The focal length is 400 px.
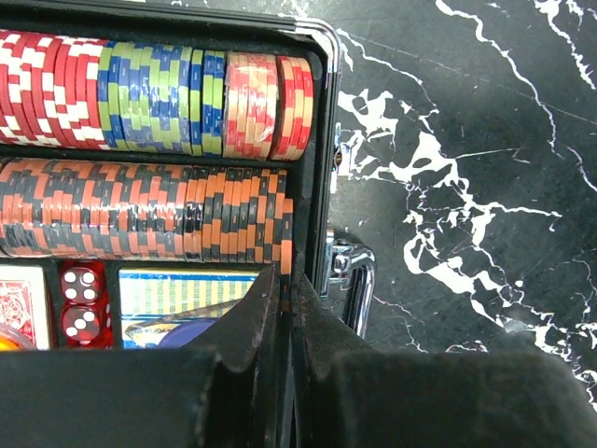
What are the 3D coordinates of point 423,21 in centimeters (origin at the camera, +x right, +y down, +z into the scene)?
(5.8, -9.4, 18.7)

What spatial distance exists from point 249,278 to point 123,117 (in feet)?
0.269

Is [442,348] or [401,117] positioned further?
[442,348]

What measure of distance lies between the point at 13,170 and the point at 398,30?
0.560 ft

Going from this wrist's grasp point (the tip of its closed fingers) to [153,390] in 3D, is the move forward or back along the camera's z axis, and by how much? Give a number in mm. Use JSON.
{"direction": "back", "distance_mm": 118}

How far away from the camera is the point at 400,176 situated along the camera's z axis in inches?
8.06

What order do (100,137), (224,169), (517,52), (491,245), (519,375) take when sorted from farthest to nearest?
(491,245) > (517,52) > (224,169) > (100,137) > (519,375)

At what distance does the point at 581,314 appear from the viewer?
0.794 feet

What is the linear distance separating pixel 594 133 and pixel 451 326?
0.128 metres

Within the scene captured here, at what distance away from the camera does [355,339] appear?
0.082 meters

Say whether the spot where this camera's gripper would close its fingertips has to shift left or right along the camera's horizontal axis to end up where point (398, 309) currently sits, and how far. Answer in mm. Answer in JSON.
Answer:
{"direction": "right", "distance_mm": 61}

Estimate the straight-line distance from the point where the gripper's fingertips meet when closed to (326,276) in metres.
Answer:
0.029

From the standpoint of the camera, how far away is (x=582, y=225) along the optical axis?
227 millimetres

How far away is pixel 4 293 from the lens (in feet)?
0.546

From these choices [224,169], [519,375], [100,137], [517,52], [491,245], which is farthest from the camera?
[491,245]

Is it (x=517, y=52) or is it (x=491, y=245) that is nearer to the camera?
(x=517, y=52)

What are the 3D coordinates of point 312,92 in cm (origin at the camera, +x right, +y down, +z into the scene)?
(0.5, -4.7, 14.4)

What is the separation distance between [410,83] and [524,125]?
65 millimetres

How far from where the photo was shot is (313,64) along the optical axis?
0.488ft

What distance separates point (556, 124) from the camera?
20.9cm

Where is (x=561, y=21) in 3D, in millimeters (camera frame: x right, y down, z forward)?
(127, -98, 196)

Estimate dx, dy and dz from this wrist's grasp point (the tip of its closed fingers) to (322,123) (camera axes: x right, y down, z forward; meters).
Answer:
(0.014, -0.058, 0.009)

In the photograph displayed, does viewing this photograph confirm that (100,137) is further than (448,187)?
No

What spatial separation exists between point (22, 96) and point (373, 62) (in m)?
0.143

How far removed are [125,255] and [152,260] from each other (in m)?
0.019

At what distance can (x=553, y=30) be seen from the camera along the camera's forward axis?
19.7 centimetres

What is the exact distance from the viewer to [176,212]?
148 mm
